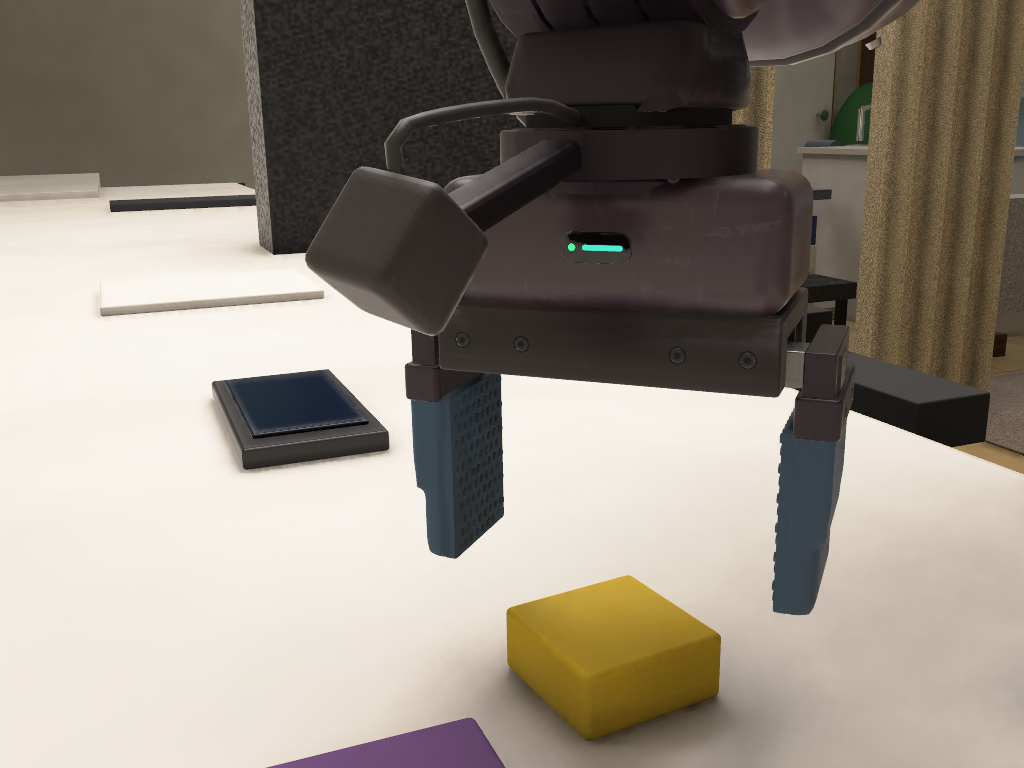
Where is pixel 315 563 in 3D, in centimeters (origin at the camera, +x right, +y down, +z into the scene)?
(-8.2, 7.4, 40.8)

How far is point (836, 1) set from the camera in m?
0.30

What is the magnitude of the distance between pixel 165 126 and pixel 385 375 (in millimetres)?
4767

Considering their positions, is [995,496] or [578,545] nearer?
[578,545]

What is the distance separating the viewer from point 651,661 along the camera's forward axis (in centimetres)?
29.0

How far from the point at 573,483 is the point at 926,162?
300.4 cm

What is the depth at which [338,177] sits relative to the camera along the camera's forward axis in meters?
1.42

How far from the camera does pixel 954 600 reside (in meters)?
0.37

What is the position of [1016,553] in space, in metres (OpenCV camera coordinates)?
(0.208, 0.070, 0.405)

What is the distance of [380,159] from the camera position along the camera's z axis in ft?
4.72

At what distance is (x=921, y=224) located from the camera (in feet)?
10.36

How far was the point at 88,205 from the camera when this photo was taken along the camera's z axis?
2.44 metres

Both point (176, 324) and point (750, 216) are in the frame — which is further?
point (176, 324)

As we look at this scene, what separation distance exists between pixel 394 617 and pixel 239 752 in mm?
87

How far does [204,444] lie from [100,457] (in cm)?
5.5

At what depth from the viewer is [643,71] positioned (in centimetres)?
24.0

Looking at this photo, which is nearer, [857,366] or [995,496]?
[995,496]

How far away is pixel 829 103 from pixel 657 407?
6.35m

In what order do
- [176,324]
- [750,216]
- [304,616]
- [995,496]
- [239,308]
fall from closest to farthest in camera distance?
1. [750,216]
2. [304,616]
3. [995,496]
4. [176,324]
5. [239,308]

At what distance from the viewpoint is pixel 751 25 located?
0.32m

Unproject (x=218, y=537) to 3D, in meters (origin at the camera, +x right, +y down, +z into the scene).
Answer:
(-0.130, 0.068, 0.436)

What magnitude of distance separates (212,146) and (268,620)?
16.815 ft

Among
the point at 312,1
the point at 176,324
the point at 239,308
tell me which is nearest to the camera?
the point at 176,324
